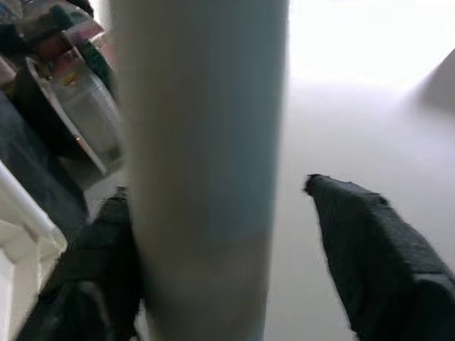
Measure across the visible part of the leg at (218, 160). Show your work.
Real span ≈ 2.9 cm
Edge pixels: (126, 160), (276, 160)
Apparent span = 276 - 126 = 150 px
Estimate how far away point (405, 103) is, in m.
0.85
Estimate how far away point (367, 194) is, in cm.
7.9
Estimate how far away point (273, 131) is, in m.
0.06
